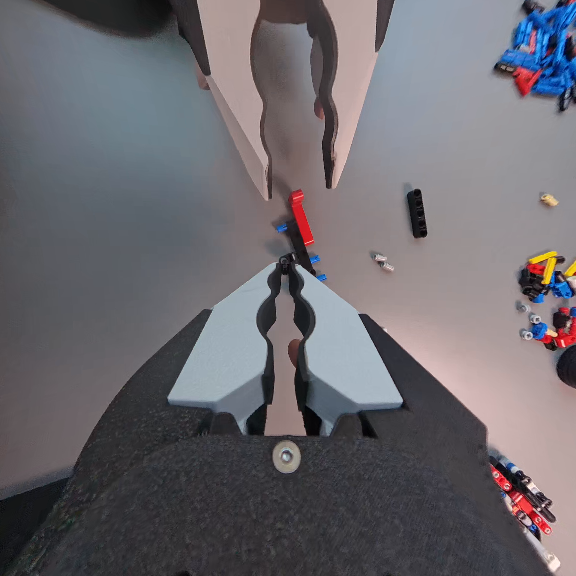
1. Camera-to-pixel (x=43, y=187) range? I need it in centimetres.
~17.6 cm
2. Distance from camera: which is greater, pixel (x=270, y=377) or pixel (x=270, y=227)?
Pixel (x=270, y=227)
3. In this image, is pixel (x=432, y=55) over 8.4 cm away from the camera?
Yep
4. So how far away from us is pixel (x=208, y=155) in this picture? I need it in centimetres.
~18.3 cm
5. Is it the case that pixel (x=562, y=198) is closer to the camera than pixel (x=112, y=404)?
Nope
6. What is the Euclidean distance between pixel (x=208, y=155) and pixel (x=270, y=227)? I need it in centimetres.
~7.1 cm
